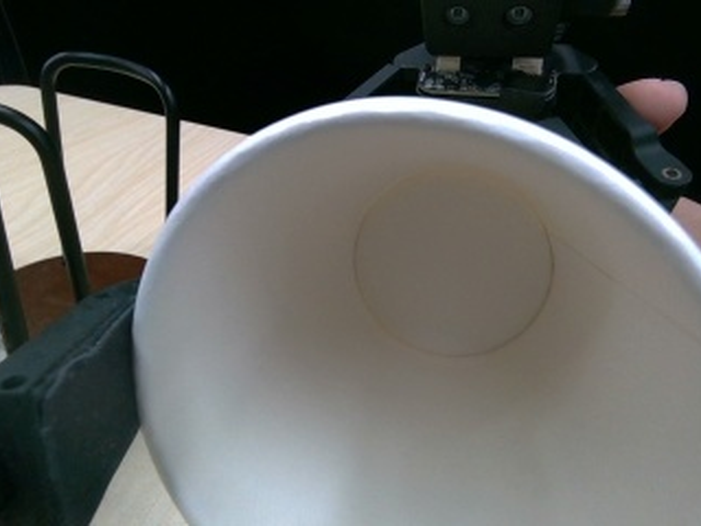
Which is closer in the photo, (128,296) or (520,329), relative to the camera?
(128,296)

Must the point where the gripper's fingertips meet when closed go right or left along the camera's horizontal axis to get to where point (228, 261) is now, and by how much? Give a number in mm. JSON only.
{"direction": "left", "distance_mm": 25}

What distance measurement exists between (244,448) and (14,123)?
13.8cm

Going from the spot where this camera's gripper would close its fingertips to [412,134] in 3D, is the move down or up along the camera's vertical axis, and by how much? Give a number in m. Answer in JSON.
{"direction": "up", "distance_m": 0.023}

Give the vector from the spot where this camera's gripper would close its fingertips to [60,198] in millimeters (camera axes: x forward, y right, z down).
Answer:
(51, -109, -30)

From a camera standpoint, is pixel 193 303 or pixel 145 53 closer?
pixel 193 303

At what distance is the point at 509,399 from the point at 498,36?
0.13 m

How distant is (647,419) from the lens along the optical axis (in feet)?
0.20

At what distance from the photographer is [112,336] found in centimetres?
6.3

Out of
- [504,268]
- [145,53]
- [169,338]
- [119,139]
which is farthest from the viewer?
[145,53]

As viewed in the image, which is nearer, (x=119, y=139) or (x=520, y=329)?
(x=520, y=329)

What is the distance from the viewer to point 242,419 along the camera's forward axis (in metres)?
0.08

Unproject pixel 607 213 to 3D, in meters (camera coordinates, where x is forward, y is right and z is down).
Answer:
(0.053, 0.028, -0.005)

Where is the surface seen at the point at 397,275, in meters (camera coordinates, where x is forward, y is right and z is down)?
(0.103, 0.010, 0.003)

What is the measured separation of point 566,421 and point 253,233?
0.188ft

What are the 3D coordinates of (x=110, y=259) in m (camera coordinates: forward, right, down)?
(0.282, -0.145, -0.002)

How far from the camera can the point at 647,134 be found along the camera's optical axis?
14.5cm

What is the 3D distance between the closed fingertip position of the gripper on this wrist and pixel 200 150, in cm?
41.7

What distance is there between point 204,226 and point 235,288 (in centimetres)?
1.4

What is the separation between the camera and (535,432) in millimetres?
80

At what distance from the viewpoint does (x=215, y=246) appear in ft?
0.22

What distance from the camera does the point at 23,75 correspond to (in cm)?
120.2

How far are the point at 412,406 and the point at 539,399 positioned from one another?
0.02m

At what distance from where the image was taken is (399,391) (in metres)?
0.10

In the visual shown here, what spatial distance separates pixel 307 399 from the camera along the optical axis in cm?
8.7

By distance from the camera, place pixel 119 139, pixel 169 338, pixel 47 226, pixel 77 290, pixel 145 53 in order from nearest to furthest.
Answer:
pixel 169 338 → pixel 77 290 → pixel 47 226 → pixel 119 139 → pixel 145 53

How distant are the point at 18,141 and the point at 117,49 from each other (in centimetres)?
84.6
